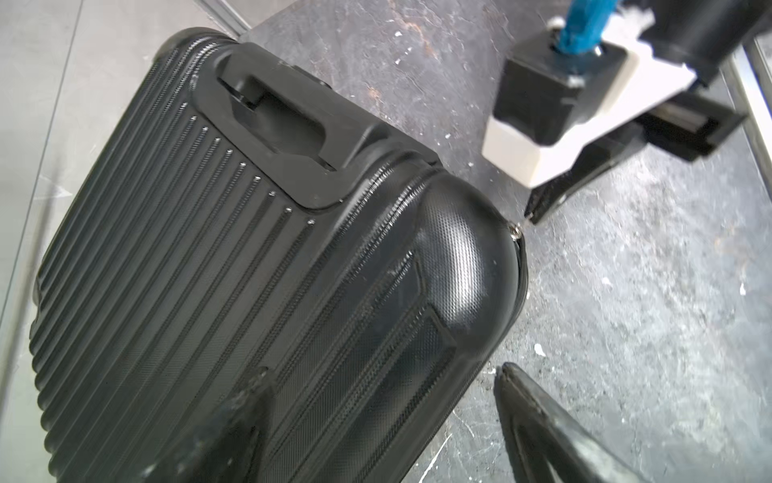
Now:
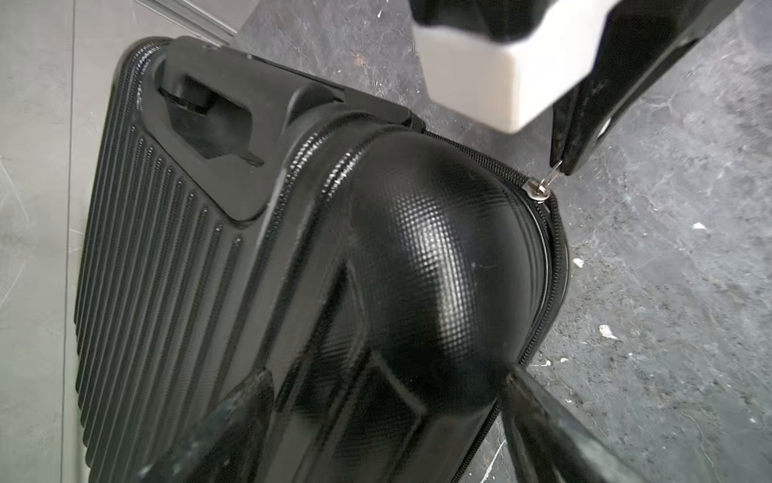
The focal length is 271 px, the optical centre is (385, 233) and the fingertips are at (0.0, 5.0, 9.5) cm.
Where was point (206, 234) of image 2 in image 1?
[271, 212]
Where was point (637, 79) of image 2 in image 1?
[586, 175]
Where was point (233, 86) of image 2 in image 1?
[310, 104]
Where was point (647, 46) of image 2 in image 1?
[590, 162]
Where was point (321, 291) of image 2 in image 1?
[390, 266]
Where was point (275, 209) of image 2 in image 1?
[349, 206]
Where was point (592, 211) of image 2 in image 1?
[540, 258]
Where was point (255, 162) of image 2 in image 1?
[329, 168]
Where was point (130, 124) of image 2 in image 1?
[179, 100]
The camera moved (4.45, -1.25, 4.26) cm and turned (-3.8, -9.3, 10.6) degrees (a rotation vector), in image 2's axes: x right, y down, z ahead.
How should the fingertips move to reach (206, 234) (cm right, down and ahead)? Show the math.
Same point in image 1: (271, 212)
Lens distortion: small
With the camera's turn undone = (271, 212) rotated by (3.8, 9.3, -10.6) degrees = (316, 212)
Shift in x = 316 - 206 = 110 px
Pixels from centre = 316 - 385 = -69 px
Depth = (focal length · move right - pixels from centre · move ahead) / shift = (271 · 4.45 - (-69) · 4.26) / 110 = (1205.95 - (-293.94)) / 110 = 1499.89 / 110 = 13.6 cm
Right of the camera = (x - centre x) · depth / focal length = (206 - 385) · 13.6 / 271 = -9.0 cm
Down from the camera = (y - centre y) · depth / focal length = (234 - 233) · 13.6 / 271 = 0.1 cm
Offset = (right, down, depth) - fingertips = (-9.0, 0.1, 13.6) - (0.0, 5.0, 9.5) = (-9.0, -4.9, 4.1) cm
Would closing now pinch that exact spot? no
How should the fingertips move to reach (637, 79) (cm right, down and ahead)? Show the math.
Same point in image 1: (586, 175)
Lens distortion: small, but non-square pixels can throw off triangulation
Estimated depth ≈ 9.7 cm
Right of the camera ≈ 9.1 cm
Down from the camera ≈ -5.2 cm
Offset = (right, down, depth) - fingertips = (9.1, -5.2, 9.7) - (0.0, 5.0, 9.5) = (9.1, -10.2, 0.2) cm
Would closing now pinch that exact spot? no
